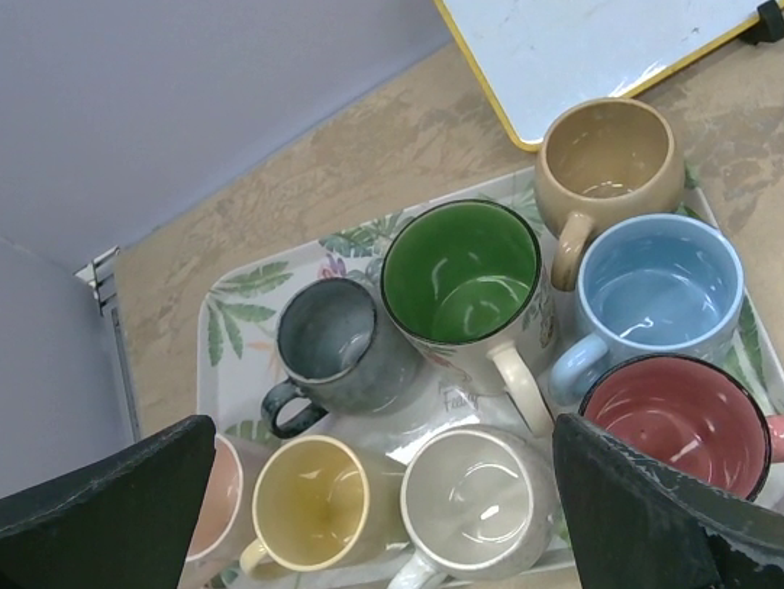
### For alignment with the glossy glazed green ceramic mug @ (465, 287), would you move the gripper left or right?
From the hand's current position, the glossy glazed green ceramic mug @ (465, 287) is to the right.

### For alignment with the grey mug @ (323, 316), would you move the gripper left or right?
From the hand's current position, the grey mug @ (323, 316) is to the left.

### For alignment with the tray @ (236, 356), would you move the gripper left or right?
From the hand's current position, the tray @ (236, 356) is to the left.

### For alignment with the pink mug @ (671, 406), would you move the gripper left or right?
From the hand's current position, the pink mug @ (671, 406) is to the right.

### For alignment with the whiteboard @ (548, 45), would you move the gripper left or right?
From the hand's current position, the whiteboard @ (548, 45) is to the right.

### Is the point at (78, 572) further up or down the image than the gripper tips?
In the image, the point at (78, 572) appears further down.

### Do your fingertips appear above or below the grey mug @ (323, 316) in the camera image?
In the camera image, the fingertips are below the grey mug @ (323, 316).

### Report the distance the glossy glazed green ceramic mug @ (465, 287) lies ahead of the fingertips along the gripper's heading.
The approach depth from the fingertips to the glossy glazed green ceramic mug @ (465, 287) is about 0.237 m.

